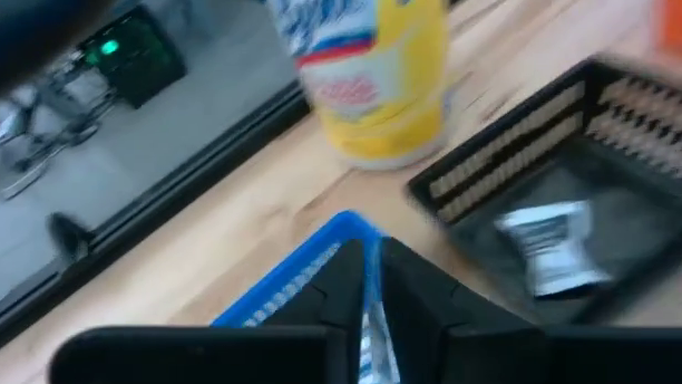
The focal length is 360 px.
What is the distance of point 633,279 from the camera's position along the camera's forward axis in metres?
0.186

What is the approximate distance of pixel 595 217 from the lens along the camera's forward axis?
0.221 meters

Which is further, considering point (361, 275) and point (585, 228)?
point (585, 228)

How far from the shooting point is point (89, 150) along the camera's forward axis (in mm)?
2211

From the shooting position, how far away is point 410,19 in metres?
0.205

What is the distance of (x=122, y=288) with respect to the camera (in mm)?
301

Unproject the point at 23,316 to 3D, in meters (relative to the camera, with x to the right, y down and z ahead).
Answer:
(-0.268, 0.105, 0.301)

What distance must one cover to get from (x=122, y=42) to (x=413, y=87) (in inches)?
106.13

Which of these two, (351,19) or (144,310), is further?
(144,310)

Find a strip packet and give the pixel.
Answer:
[367, 366]

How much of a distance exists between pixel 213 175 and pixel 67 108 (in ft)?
8.983

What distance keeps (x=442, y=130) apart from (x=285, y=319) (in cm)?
24.9

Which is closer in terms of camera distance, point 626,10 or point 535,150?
point 535,150

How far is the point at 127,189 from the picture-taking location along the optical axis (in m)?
1.850

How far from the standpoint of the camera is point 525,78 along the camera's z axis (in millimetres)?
315

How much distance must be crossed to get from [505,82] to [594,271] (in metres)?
0.186

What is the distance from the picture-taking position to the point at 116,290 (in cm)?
30.2

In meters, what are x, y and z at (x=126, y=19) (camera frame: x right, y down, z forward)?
(-1.364, -1.094, 2.269)
